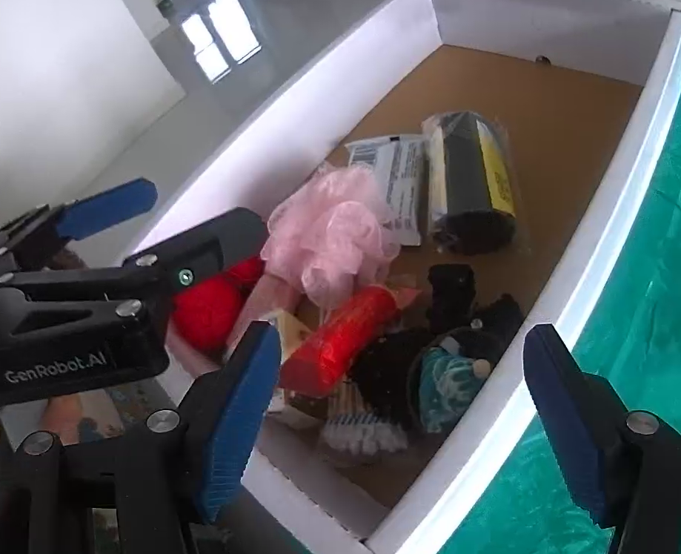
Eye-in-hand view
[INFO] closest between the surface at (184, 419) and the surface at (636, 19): surface at (184, 419)
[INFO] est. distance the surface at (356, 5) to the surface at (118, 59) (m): 1.14
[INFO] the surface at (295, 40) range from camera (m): 1.90
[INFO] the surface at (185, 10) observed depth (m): 2.88
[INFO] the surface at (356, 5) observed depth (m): 1.90
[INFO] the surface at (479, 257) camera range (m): 0.34
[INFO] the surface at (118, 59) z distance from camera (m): 1.60
